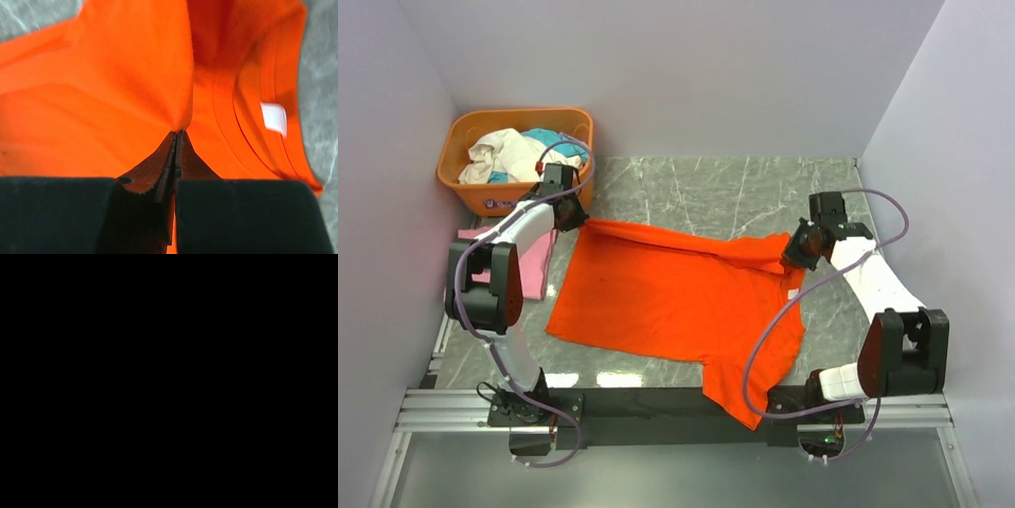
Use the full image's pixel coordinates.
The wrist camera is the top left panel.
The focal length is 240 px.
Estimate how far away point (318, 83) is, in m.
0.199
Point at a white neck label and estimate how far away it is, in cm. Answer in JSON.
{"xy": [274, 117], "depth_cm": 22.0}
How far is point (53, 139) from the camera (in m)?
0.365
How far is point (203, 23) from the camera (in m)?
0.211
